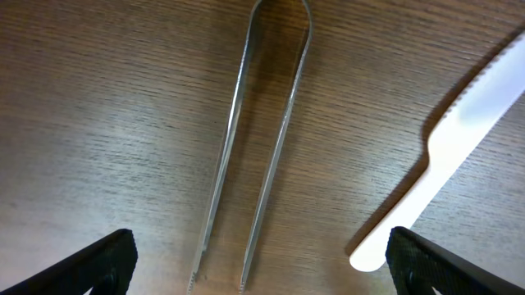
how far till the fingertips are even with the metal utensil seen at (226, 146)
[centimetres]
Roughly 5.4 centimetres ahead of the tips.
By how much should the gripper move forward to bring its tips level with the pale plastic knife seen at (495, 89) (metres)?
It's 0.039 metres.
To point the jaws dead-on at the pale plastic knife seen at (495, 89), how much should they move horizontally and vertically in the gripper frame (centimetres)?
You'd move 9.7 centimetres to the right and 4.6 centimetres up.
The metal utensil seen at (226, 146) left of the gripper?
Yes
